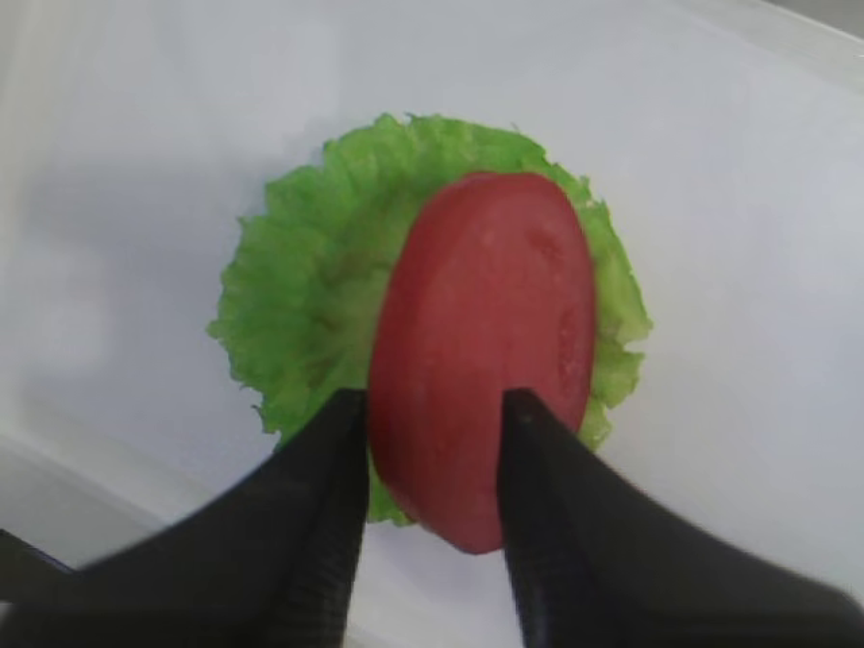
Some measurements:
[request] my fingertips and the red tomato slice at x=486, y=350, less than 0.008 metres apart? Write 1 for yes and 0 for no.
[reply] 0
